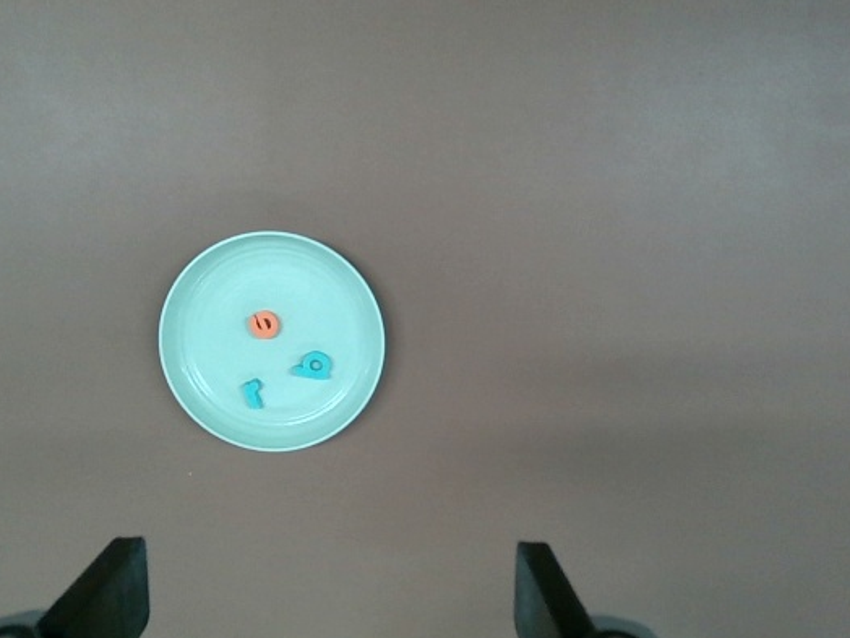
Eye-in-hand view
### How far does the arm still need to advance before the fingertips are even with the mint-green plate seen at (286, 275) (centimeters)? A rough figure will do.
~41 centimeters

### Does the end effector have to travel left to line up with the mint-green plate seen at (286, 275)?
yes

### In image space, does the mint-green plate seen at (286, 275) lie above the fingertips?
yes

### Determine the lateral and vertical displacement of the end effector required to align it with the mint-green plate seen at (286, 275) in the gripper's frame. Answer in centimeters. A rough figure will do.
7 centimeters to the left, 6 centimeters up

